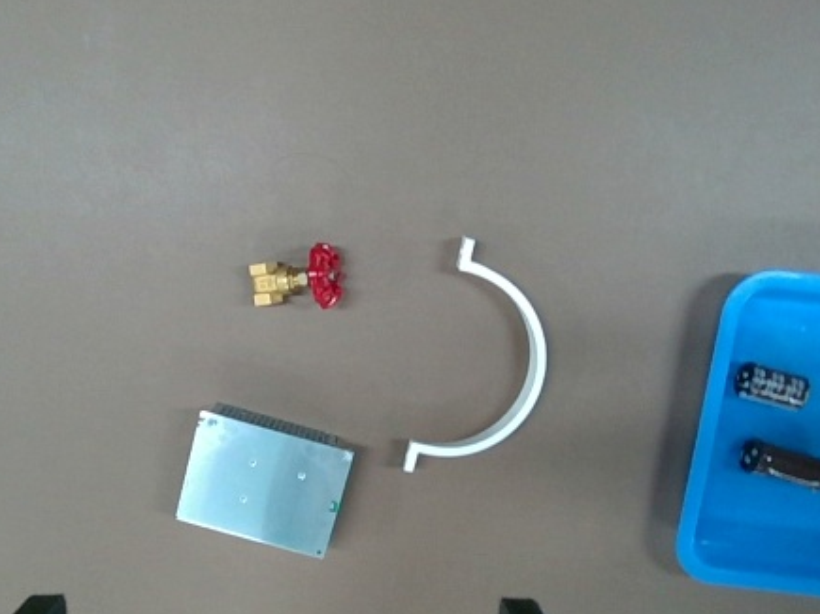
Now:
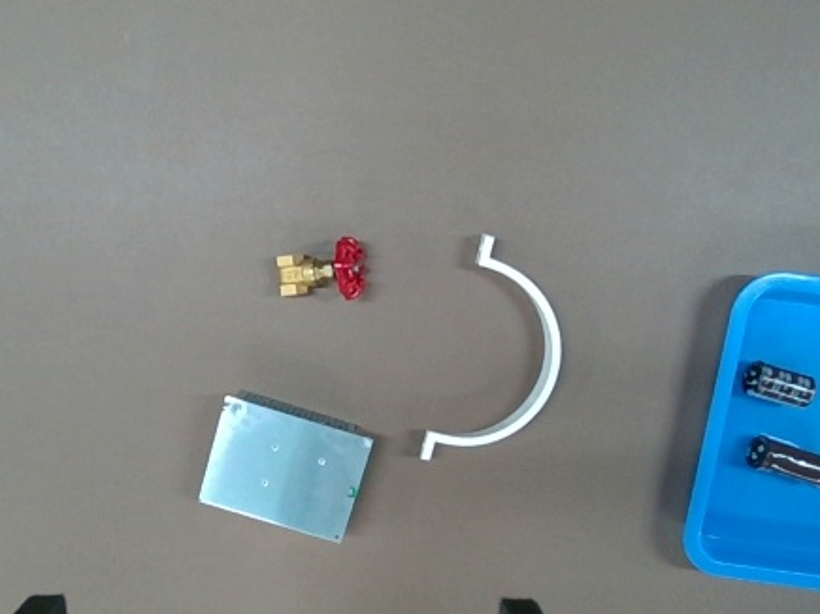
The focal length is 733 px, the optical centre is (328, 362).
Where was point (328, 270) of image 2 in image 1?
[303, 278]
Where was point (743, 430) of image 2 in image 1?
[736, 433]
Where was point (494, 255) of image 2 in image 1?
[475, 258]
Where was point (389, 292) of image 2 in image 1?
[367, 299]
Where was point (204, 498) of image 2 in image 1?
[182, 515]
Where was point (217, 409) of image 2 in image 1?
[193, 424]
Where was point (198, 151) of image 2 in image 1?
[165, 157]
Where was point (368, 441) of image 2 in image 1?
[349, 454]
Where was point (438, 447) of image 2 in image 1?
[422, 458]
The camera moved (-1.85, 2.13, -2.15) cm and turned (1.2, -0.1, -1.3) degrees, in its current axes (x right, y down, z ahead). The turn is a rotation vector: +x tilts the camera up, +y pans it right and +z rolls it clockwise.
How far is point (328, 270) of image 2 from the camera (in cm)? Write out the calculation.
Match in image 1: (303, 278)
Lens distortion: small
Without the rotation = (303, 278) rotated by (-1.2, 0.1, 1.3) degrees = (306, 293)
Shift in y = 293 - 270 = 23 px
Pixels from centre = 293 - 362 = -69 px
Depth = (focal length × move down - pixels from centre × move ahead) / shift = (733 × 2.13 - (-69) × (-2.15)) / 23 = (1561.29 - 148.35) / 23 = 1412.94 / 23 = 61.4 cm
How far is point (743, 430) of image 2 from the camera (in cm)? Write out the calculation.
Match in image 1: (736, 433)
Lens distortion: small
Without the rotation = (736, 433) rotated by (-1.2, 0.1, 1.3) degrees = (737, 458)
Shift in y = 458 - 430 = 28 px
Pixels from centre = 458 - 362 = 96 px
Depth = (focal length × move down - pixels from centre × move ahead) / shift = (733 × 2.13 - 96 × (-2.15)) / 28 = (1561.29 - (-206.4)) / 28 = 1767.69 / 28 = 63.1 cm
